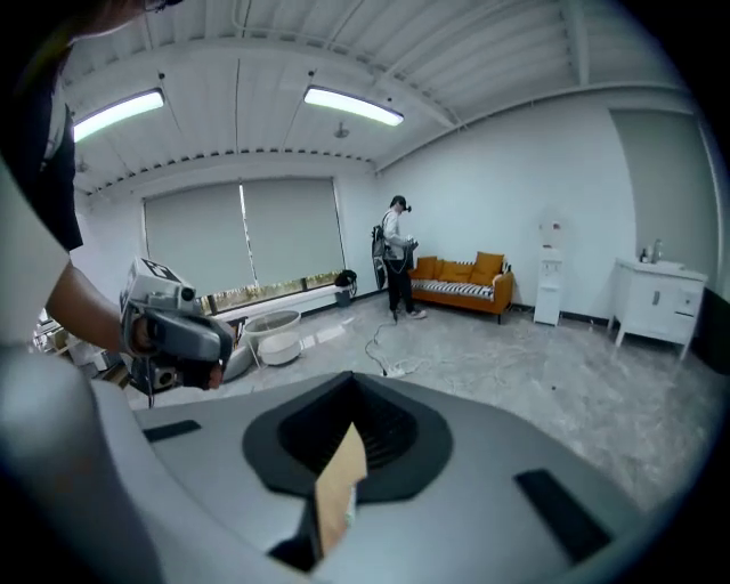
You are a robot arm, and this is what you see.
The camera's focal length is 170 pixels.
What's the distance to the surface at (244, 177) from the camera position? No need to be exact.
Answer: roughly 8ft
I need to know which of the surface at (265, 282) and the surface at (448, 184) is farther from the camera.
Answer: the surface at (265, 282)
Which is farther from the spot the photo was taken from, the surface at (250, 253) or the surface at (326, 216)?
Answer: the surface at (326, 216)
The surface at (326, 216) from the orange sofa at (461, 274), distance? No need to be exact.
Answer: roughly 9ft
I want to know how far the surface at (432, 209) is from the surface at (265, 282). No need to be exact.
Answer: roughly 11ft
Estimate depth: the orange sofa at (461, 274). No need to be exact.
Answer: roughly 8ft
